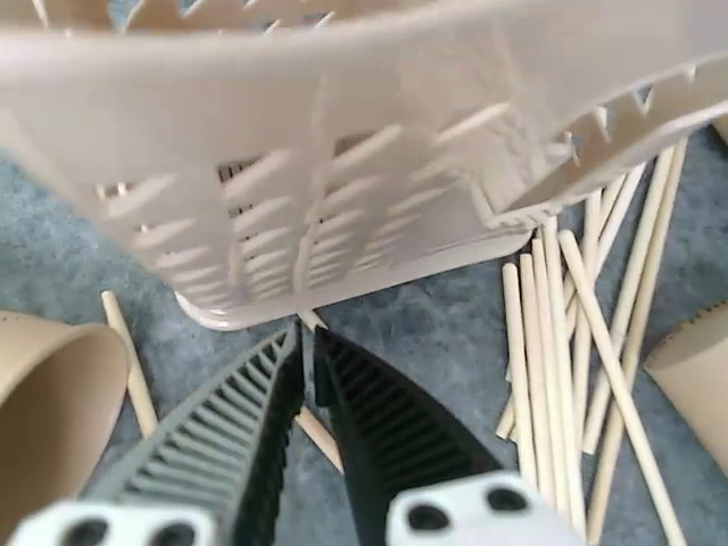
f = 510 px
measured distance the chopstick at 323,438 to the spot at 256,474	105 mm
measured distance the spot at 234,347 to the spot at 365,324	50 mm
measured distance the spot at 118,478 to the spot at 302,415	108 mm
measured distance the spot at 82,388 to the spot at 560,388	174 mm
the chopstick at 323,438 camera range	185 mm
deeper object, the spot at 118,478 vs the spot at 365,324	The spot at 365,324
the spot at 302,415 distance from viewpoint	186 mm
